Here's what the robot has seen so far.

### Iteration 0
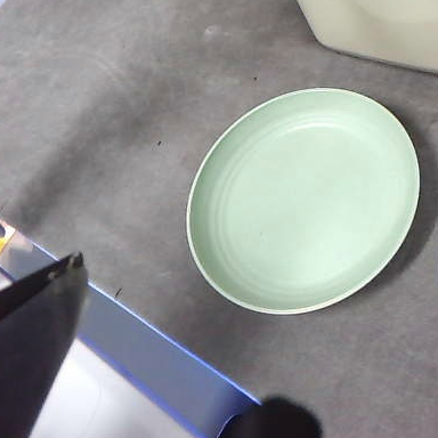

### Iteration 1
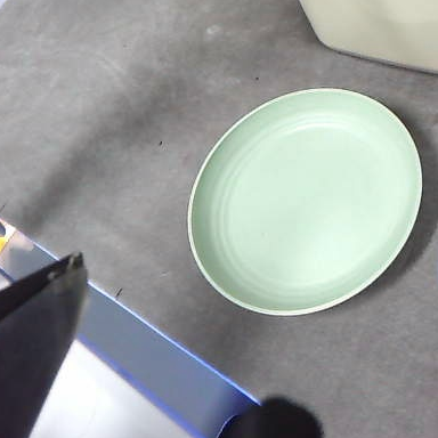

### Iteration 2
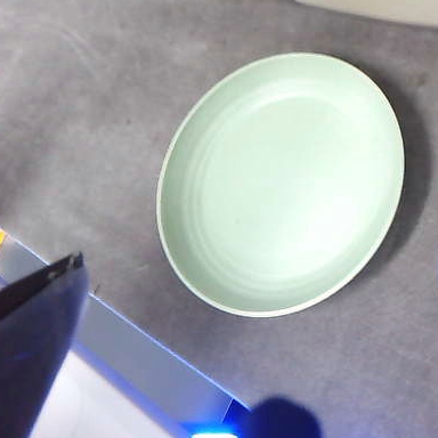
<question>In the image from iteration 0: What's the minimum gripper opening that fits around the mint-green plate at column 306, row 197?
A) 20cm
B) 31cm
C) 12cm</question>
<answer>A) 20cm</answer>
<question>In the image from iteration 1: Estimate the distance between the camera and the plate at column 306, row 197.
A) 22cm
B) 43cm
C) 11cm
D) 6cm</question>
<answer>B) 43cm</answer>
